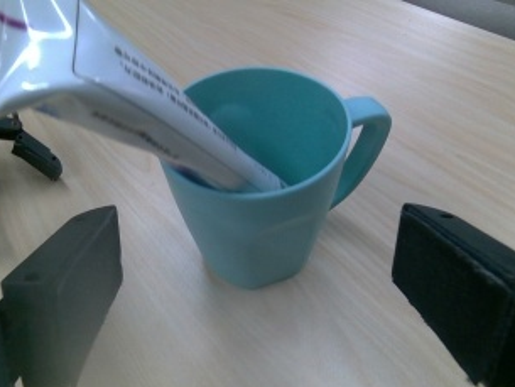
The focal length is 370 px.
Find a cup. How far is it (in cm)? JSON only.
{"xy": [287, 119], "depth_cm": 20.2}
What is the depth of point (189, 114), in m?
0.118
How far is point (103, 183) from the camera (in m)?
0.287
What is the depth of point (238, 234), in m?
0.166
